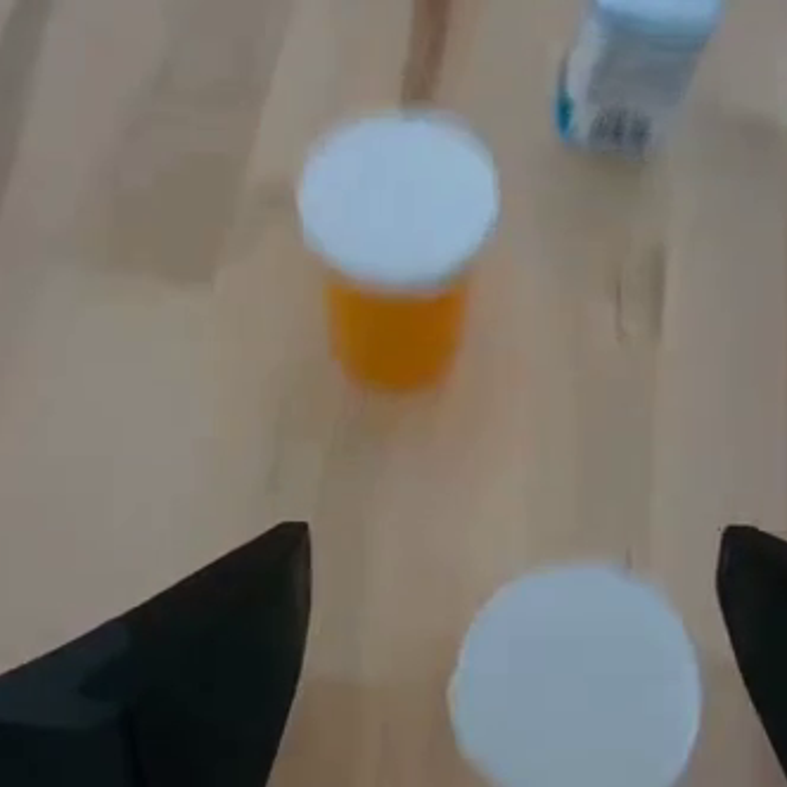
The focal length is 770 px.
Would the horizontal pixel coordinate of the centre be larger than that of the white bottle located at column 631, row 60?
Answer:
No.
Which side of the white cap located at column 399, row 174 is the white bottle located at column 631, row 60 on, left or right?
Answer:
Right.
